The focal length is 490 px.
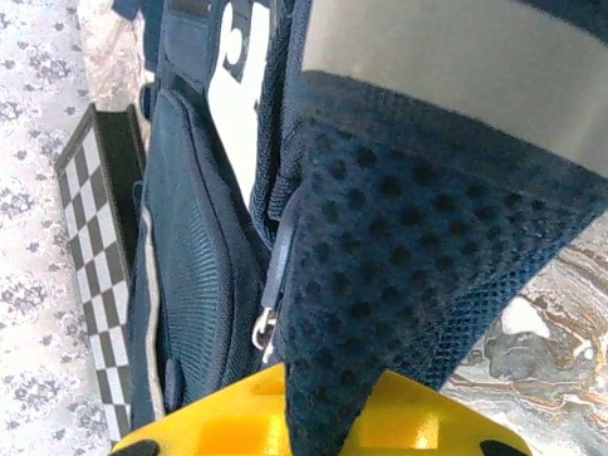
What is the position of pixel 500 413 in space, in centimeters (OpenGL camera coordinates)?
(9.2, -8.7, -23.2)

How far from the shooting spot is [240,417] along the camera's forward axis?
73mm

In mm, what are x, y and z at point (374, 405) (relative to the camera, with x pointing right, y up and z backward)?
(11, -26, -74)

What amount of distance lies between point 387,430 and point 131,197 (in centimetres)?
45.4

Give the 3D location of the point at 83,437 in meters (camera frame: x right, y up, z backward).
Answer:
(-0.275, -0.262, -0.628)

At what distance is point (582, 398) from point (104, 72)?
1.843 ft

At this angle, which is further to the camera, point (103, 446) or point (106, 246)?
point (103, 446)

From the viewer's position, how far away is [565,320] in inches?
7.96

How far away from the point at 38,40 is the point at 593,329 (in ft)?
2.296

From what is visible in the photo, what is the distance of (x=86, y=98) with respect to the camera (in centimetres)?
66.4

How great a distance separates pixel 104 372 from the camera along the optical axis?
0.565m

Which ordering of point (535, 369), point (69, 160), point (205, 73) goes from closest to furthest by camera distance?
point (535, 369), point (205, 73), point (69, 160)

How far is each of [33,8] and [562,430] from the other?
2.401ft

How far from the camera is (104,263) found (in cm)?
51.7

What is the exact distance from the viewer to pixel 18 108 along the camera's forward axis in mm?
612

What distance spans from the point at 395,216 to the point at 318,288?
0.48 inches

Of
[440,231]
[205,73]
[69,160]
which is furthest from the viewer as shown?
[69,160]

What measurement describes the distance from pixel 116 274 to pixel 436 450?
47.7 centimetres

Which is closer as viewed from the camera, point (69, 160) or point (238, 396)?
point (238, 396)

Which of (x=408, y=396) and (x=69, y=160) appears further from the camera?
(x=69, y=160)

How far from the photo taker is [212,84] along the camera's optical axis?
0.229m

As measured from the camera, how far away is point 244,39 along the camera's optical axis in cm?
18.3

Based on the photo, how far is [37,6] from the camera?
63.4 cm
